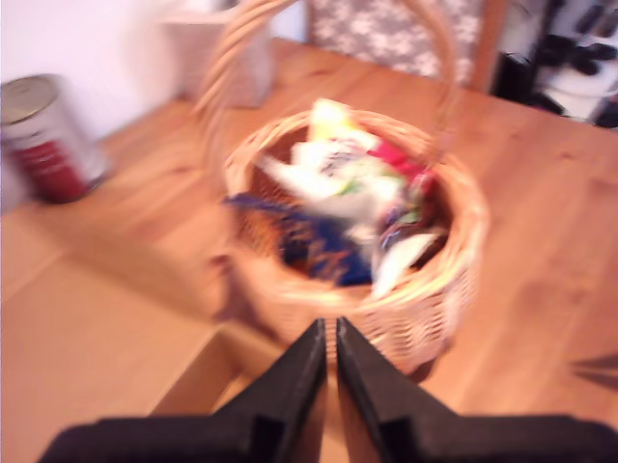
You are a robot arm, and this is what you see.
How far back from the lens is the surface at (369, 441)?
~83 mm
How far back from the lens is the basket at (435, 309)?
~279 mm
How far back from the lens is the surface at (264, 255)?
~293 mm
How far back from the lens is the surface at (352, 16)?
~654 mm
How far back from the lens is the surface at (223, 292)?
~414 mm
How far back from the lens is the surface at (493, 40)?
~549 mm
